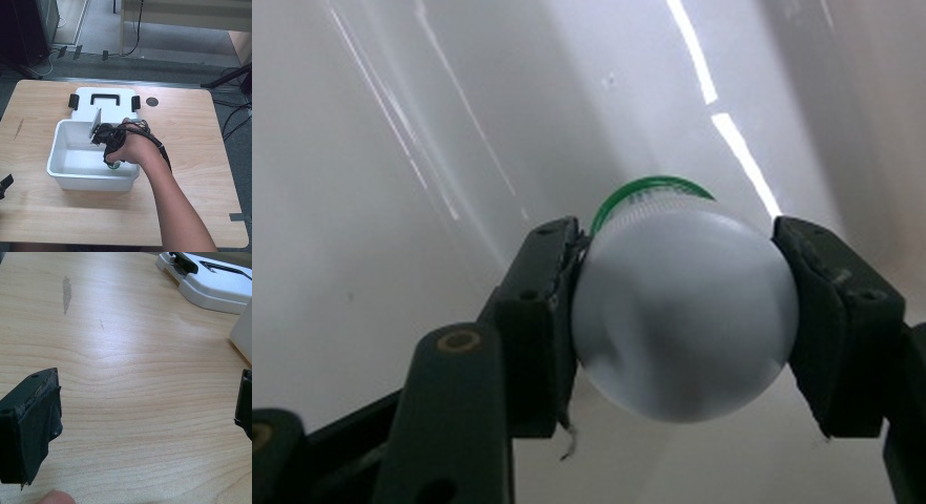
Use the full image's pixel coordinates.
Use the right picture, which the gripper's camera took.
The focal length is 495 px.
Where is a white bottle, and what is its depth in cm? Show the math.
Location: (679, 318)
Opposite edges: (580, 276), (795, 332)
Size in pixels = sqrt((795 - 580)**2 + (332 - 276)**2) = 222 px
Physical size ~ 3.9 cm
Depth = focal length * physical size / size in pixels = 495 * 3.9 / 222 = 8.7 cm
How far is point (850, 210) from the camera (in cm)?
17.7
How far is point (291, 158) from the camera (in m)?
0.169
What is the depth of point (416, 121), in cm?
16.7
